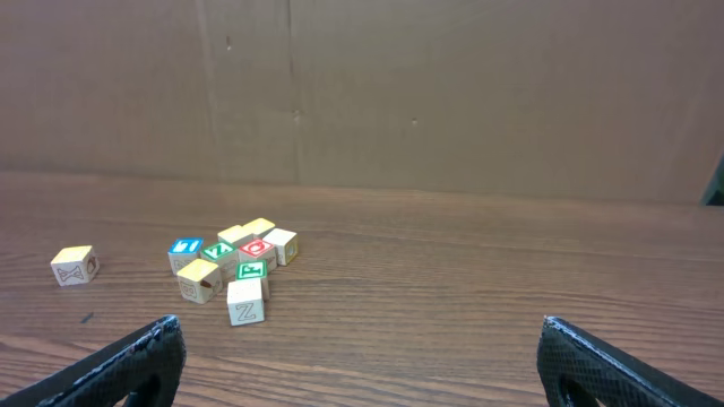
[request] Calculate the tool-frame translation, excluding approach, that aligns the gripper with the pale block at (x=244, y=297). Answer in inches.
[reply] Aligning the claw with the pale block at (x=244, y=297) in gripper coordinates takes 4.2 in to the left and 5.8 in down.
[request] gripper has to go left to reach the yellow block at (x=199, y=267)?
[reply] Yes.
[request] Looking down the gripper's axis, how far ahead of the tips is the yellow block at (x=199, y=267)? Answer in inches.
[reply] About 9.6 in.
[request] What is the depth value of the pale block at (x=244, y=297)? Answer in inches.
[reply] Roughly 13.2 in.
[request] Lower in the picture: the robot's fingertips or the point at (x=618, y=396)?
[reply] The point at (x=618, y=396) is lower in the picture.
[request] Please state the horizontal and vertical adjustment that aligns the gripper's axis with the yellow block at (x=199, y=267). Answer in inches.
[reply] You'd move 6.6 in to the left and 5.8 in down.
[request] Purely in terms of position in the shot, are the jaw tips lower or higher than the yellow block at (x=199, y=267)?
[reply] In the shot, the jaw tips appear lower than the yellow block at (x=199, y=267).
